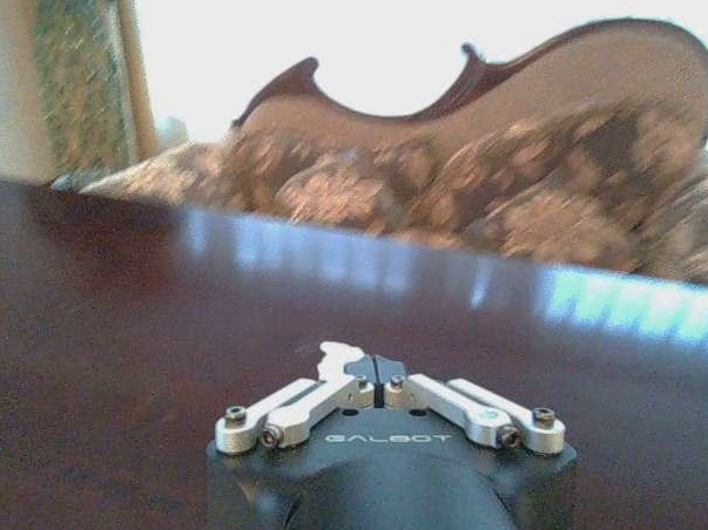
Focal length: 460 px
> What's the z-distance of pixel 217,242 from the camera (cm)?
52.1 cm.
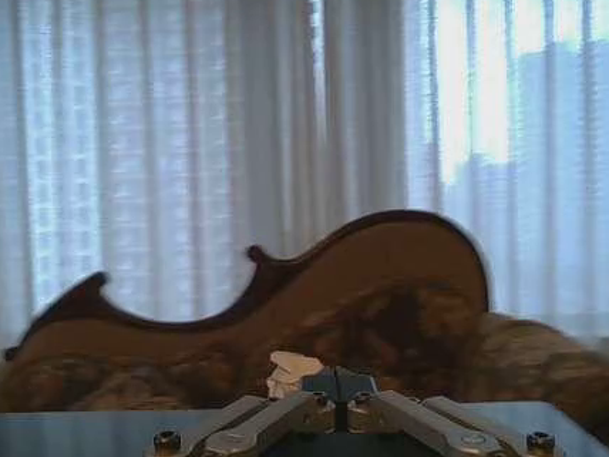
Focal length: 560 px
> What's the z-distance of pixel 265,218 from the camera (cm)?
251.6 cm.
